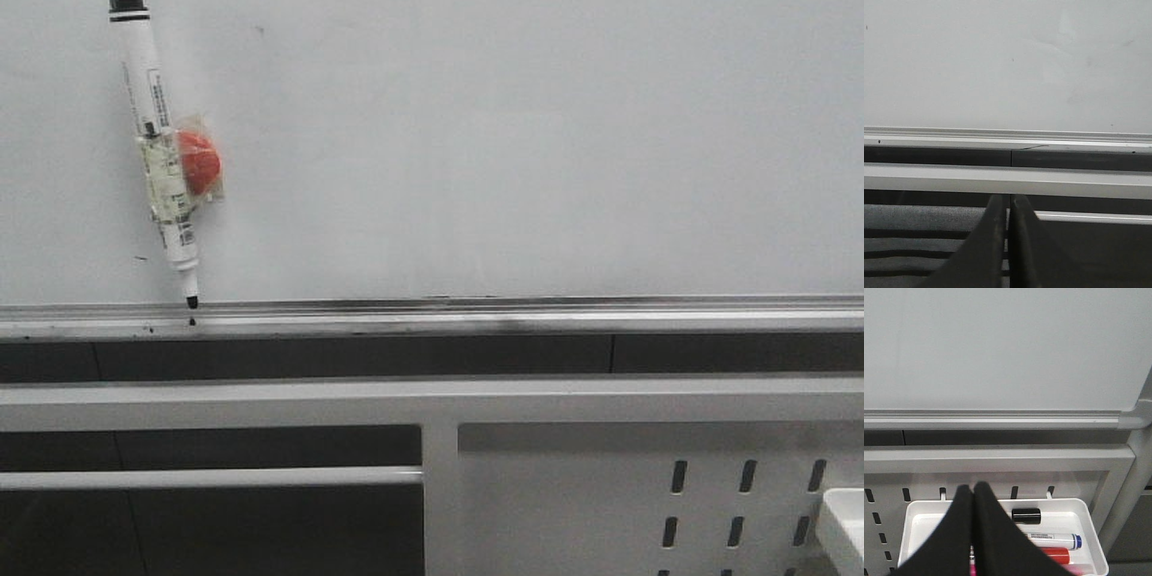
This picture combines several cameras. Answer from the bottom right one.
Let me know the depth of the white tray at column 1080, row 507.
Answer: About 329 millimeters
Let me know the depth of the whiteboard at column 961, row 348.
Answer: About 231 millimeters
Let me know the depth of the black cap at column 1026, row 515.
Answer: About 329 millimeters
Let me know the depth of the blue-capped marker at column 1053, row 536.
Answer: About 305 millimeters
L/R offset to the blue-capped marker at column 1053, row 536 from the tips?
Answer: Right 83 millimeters
